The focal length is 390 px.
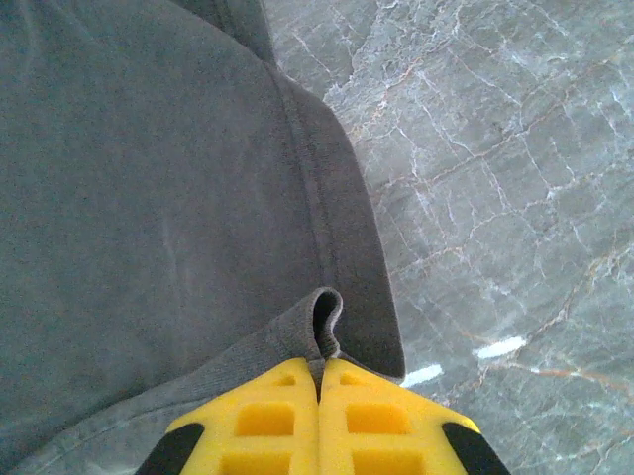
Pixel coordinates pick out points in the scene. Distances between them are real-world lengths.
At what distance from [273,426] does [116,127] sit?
189 millimetres

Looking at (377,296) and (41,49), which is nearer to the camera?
(377,296)

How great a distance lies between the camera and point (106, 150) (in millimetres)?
206

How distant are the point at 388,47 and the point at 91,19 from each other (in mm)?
153

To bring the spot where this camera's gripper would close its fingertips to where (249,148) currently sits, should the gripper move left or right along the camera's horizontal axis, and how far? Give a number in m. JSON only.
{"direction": "left", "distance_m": 0.036}

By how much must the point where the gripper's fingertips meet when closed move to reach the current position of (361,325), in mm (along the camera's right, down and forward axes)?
(18, 7, 85)

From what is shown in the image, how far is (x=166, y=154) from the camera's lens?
0.200 metres

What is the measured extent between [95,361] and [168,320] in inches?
2.04

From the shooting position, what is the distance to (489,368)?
0.189m

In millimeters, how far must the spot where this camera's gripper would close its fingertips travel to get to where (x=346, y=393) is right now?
21

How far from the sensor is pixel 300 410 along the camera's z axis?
0.224 feet

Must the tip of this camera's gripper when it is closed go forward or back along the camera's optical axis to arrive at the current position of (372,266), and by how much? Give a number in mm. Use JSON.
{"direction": "forward", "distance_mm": 89}

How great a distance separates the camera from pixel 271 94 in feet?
0.616

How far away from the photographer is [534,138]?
6.96 inches

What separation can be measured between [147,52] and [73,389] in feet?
0.621

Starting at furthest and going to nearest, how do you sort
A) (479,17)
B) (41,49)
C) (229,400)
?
(41,49) → (479,17) → (229,400)

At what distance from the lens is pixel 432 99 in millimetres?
182

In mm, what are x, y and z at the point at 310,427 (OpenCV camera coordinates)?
(-2, 31, 63)

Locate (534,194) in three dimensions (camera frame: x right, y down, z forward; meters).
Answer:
(0.099, -0.019, 0.179)

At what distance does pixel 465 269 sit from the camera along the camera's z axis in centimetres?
18.7

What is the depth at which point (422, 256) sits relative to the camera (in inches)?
7.44

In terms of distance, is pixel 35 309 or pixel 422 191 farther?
pixel 35 309

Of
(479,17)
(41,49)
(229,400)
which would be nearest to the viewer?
(229,400)

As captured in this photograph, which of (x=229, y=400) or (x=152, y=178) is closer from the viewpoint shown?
(x=229, y=400)

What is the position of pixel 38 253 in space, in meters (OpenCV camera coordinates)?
(-0.159, 0.011, 0.216)

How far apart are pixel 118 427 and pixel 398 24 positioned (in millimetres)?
250

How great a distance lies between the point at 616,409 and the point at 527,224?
0.098m
